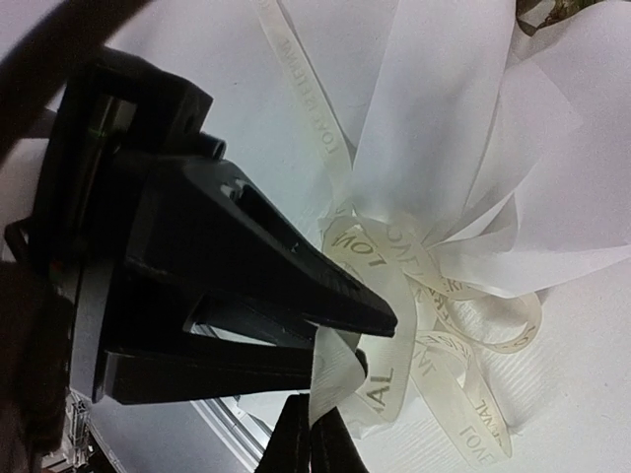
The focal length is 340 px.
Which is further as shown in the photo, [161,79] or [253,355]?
[253,355]

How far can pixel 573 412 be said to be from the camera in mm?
166

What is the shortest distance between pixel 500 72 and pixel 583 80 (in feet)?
0.192

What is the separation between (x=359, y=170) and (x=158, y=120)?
183 millimetres

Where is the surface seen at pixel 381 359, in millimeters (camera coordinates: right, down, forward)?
(31, 51, 135)

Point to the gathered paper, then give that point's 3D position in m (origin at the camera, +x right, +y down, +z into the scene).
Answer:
[444,128], at (0.087, -0.070, 0.200)

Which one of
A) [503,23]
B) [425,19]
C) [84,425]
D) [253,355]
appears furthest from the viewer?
[84,425]

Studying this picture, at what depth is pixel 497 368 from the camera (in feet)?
0.644

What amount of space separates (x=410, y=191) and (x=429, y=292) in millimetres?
67

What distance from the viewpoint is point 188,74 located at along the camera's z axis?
0.325m

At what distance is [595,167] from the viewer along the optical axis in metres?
0.156

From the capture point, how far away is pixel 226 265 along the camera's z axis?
0.241 feet

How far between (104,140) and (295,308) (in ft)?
0.196

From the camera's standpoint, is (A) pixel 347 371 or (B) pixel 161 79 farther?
(A) pixel 347 371

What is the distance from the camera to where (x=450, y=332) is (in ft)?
0.679

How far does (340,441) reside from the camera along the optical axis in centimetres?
7.0

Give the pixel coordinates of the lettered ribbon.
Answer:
[394, 246]

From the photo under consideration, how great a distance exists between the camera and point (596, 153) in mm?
154

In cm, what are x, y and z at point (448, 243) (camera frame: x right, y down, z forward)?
(8.7, 0.4, 20.0)
